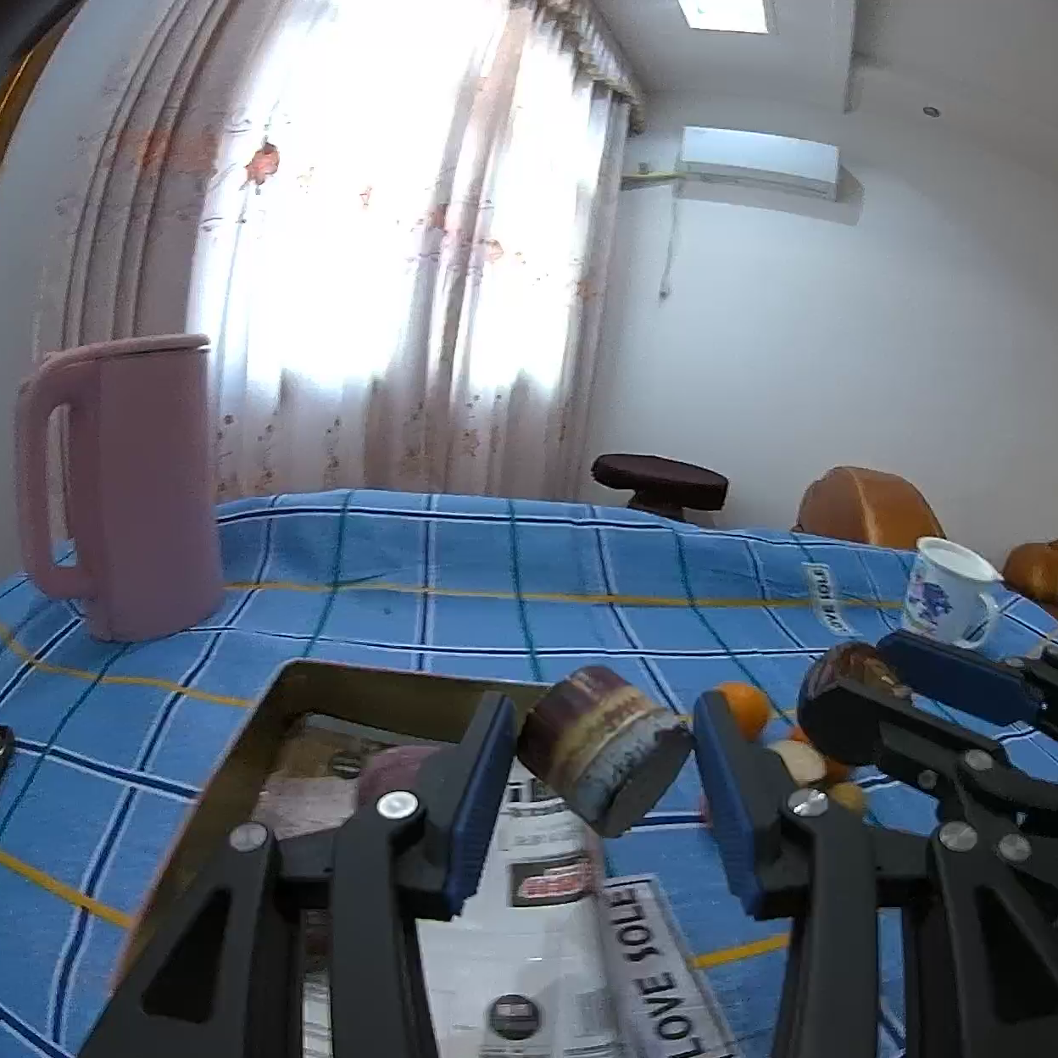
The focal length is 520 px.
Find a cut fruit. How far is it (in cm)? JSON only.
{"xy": [606, 763], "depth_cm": 10.6}
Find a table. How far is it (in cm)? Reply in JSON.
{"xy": [466, 564], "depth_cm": 43.1}
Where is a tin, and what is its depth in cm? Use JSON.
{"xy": [229, 801], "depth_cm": 15.8}
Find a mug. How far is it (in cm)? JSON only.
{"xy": [949, 593], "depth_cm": 43.7}
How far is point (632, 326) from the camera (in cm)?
245.5
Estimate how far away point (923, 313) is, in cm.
198.4
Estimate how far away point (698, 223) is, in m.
2.186
